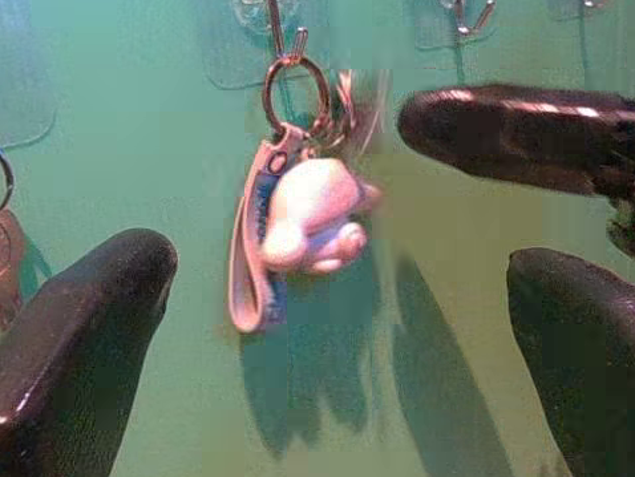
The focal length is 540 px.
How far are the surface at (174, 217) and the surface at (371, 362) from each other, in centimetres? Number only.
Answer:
10.8
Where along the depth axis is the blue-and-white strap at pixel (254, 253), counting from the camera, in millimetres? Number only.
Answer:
173
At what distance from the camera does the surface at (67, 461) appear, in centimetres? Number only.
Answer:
6.4
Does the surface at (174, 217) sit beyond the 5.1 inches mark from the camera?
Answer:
yes
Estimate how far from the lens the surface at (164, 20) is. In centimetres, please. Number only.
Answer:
15.2
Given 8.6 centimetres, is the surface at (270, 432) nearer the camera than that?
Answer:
no
